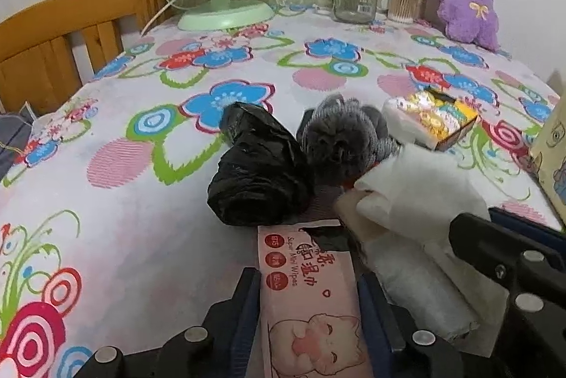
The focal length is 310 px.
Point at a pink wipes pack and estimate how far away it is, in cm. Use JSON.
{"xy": [318, 373], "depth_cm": 9.4}
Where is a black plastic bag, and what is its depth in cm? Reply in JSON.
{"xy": [260, 184], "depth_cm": 14.2}
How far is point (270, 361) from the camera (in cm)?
9.7
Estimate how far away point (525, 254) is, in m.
0.073
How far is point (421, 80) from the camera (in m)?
0.307
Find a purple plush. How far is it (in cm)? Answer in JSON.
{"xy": [466, 10], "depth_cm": 43.1}
